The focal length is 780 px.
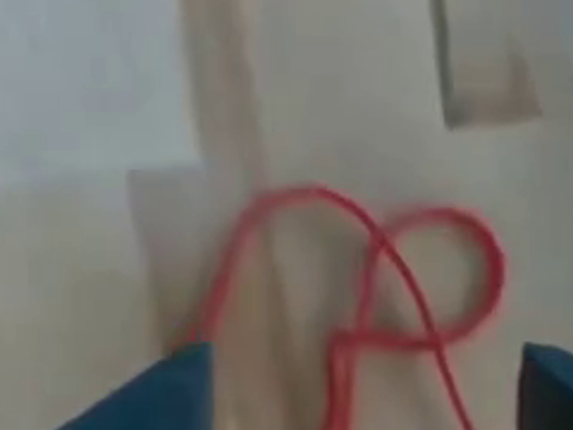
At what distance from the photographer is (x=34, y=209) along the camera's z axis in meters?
0.14

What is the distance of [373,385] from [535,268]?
1.41 inches

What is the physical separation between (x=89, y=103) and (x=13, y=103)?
0.01 m

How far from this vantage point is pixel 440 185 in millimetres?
139

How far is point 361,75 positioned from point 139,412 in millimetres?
79

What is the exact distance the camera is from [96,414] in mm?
81

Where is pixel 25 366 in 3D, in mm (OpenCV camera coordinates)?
(-47, 27, 139)

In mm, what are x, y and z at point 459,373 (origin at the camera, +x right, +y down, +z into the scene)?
(31, 29, 138)

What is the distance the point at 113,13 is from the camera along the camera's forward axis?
0.14 m

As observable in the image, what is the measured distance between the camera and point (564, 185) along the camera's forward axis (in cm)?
13.9

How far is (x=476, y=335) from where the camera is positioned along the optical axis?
13.8 centimetres

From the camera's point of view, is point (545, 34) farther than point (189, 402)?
Yes

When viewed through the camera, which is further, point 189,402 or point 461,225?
point 461,225

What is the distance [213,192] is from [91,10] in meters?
0.04

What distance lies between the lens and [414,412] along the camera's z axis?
0.453 feet

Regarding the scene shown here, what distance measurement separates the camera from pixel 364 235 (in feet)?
0.46
